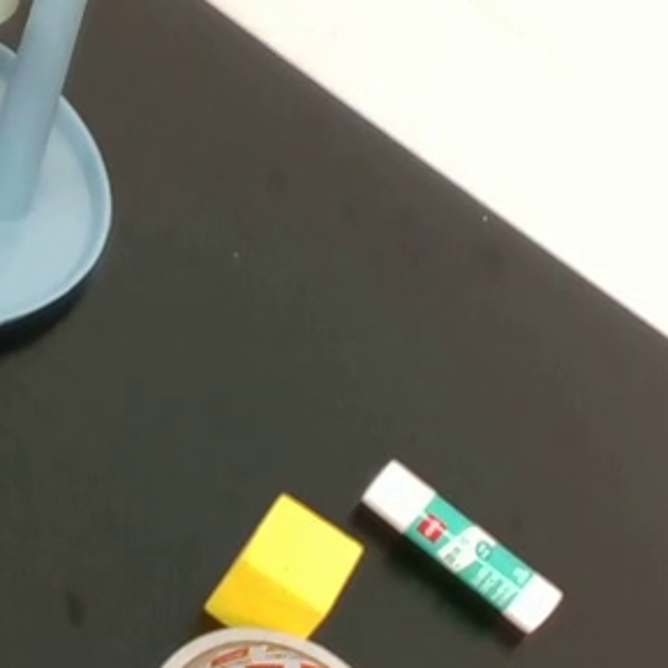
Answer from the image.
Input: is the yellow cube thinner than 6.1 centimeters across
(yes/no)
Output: yes
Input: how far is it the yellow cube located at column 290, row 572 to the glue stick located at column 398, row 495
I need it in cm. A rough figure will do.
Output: It comes to 9 centimeters.
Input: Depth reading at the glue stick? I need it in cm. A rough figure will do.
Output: It's roughly 54 centimeters from the lens.
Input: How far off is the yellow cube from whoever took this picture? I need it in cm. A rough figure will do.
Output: Approximately 48 centimeters.
